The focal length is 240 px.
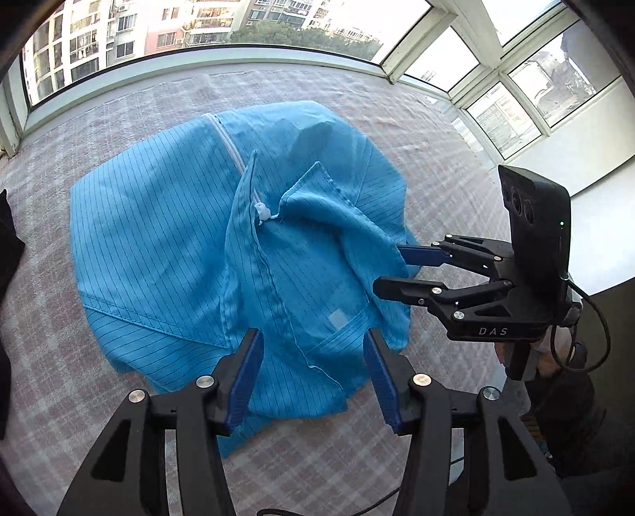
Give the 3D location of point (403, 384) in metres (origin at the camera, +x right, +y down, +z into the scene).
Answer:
(0.032, 0.042, 0.078)

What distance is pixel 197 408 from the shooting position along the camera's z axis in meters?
0.062

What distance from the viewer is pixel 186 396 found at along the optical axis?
0.066 m

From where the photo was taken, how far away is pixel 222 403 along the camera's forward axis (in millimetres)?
70

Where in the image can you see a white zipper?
(228,141)

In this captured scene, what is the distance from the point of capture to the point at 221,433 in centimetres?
6.4

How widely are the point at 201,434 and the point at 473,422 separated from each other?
0.088 m

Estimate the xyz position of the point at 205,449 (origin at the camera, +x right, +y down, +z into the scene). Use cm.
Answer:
(-2.9, 4.8, 4.7)

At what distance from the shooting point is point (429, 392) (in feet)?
0.228

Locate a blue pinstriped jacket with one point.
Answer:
(167, 246)

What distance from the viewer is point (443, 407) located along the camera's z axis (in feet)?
0.202

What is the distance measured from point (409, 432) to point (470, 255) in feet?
0.567

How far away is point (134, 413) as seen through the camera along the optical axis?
5.2 centimetres

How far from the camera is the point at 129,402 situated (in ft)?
0.185
